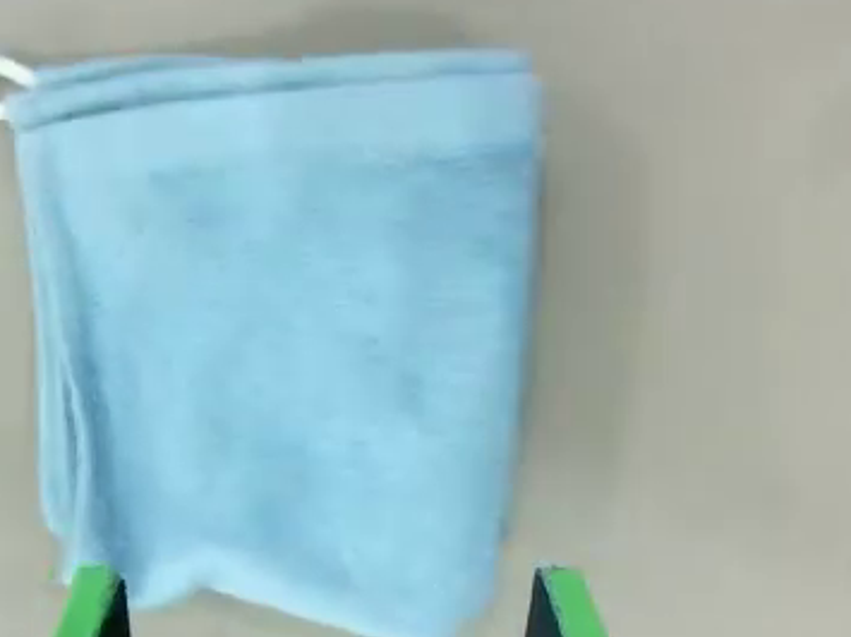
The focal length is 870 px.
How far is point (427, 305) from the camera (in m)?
0.256
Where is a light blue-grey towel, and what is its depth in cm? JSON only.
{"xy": [284, 247], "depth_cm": 26.9}
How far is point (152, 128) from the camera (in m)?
0.266
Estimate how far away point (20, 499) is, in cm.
32.8
